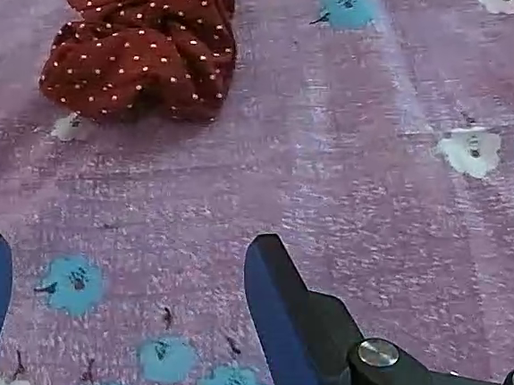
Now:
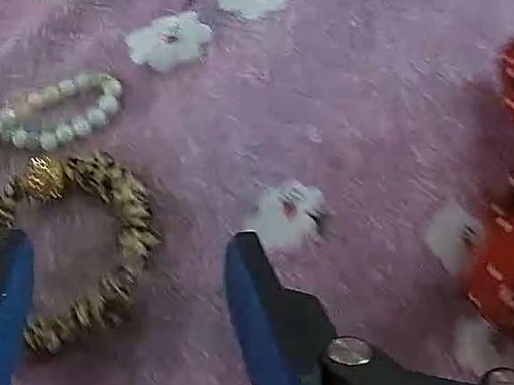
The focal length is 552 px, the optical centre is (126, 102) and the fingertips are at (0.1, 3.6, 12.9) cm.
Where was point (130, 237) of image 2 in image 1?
out of view
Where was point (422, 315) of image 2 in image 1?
[31, 116]
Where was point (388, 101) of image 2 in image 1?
[32, 26]
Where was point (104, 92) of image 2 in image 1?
out of view
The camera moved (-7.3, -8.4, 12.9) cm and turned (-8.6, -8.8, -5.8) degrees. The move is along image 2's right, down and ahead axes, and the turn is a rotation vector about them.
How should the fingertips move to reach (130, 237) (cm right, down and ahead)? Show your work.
In image 1: out of view, so can't triangulate
Depth ≈ 14.3 cm
Right of the camera = (x - centre x) · depth / focal length = (130 - 126) · 14.3 / 552 = 0.1 cm
Down from the camera = (y - centre y) · depth / focal length = (237 - 102) · 14.3 / 552 = 3.5 cm
From the fingertips = (right, down, depth) - fingertips = (0.1, 3.5, 14.3) - (0.1, 3.6, 12.9) = (0.0, -0.1, 1.4) cm
Between the fingers? maybe
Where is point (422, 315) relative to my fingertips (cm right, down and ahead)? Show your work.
In image 1: (31, 116)
Lens distortion: too large to triangulate
Depth ≈ 11.1 cm
Right of the camera ≈ 7.1 cm
Down from the camera ≈ 5.1 cm
From the fingertips = (right, down, depth) - fingertips = (7.1, 5.1, 11.1) - (0.1, 3.6, 12.9) = (7.0, 1.5, -1.8) cm
Between the fingers? no
